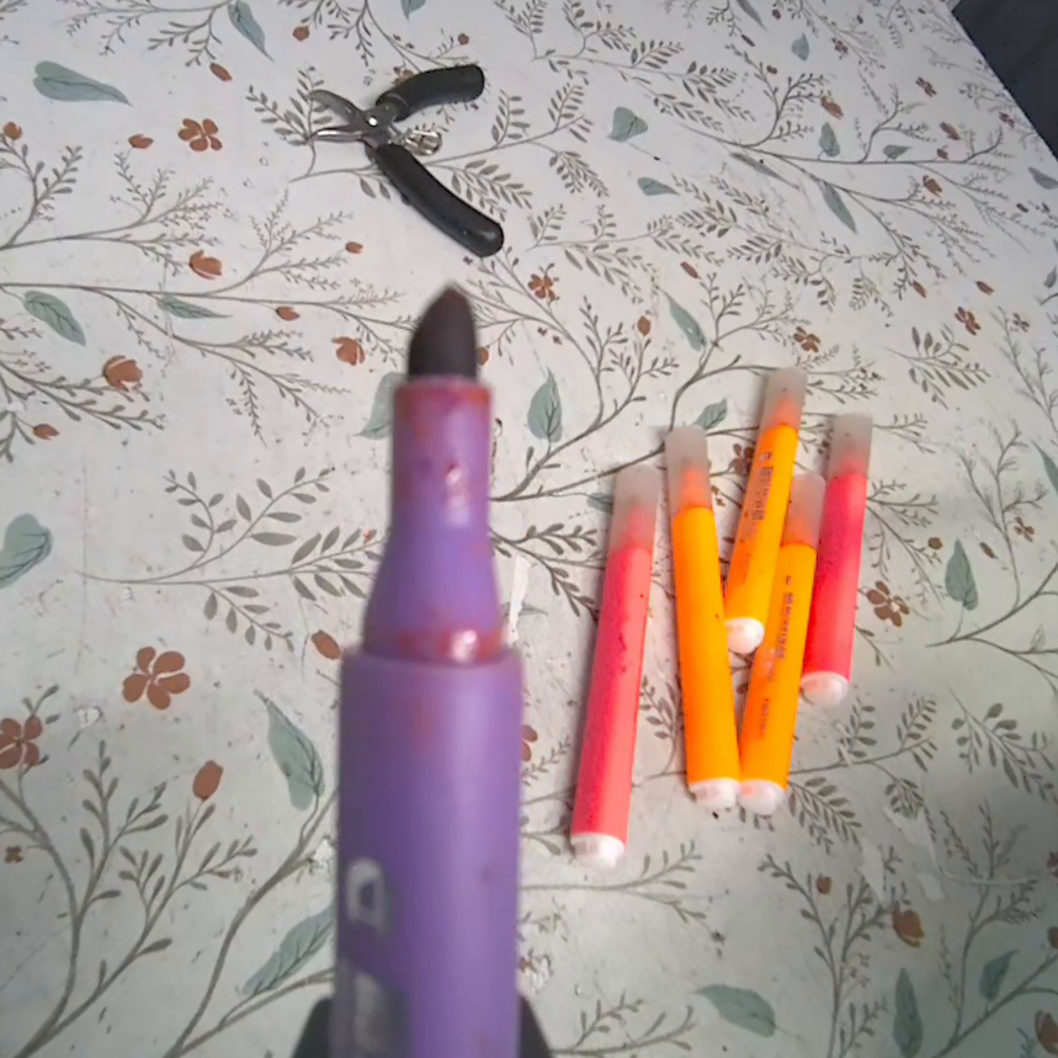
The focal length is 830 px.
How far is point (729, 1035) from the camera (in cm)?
23.4
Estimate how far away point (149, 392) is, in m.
0.258
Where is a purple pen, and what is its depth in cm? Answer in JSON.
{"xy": [425, 1013], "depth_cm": 6.0}
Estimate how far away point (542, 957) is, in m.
0.226
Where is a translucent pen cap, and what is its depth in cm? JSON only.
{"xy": [687, 442], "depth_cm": 31.5}
